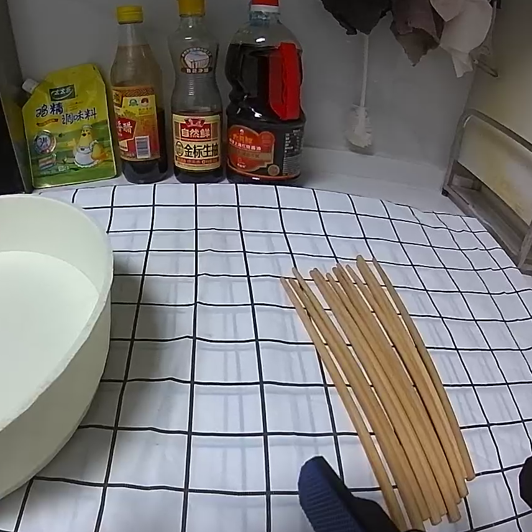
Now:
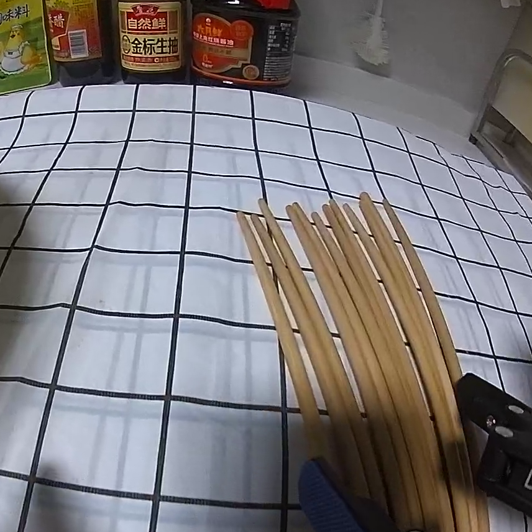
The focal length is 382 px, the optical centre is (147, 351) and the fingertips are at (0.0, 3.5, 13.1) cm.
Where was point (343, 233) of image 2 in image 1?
[347, 284]
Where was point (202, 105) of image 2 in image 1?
[243, 200]
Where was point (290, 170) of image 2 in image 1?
[309, 245]
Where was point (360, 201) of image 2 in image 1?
[356, 261]
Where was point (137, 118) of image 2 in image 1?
[199, 211]
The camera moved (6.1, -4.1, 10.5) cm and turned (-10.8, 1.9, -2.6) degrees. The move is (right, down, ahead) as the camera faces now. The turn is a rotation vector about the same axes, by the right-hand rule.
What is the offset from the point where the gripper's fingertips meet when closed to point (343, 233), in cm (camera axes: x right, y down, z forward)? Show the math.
In image 1: (347, 284)
Lens distortion: too large to triangulate
Depth: about 19.3 cm
Right of the camera: about 11.4 cm
Down from the camera: about -6.9 cm
From the fingertips = (right, down, depth) - fingertips = (11.4, -6.9, 19.3) - (0.0, 3.5, 13.1) = (11.4, -10.4, 6.2) cm
Between the fingers? no
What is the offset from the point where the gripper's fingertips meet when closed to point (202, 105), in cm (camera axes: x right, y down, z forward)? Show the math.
In image 1: (243, 200)
Lens distortion: too large to triangulate
Depth: about 25.6 cm
Right of the camera: about 4.4 cm
Down from the camera: about -19.6 cm
From the fingertips = (right, down, depth) - fingertips = (4.4, -19.6, 25.6) - (0.0, 3.5, 13.1) = (4.4, -23.1, 12.5) cm
Between the fingers? no
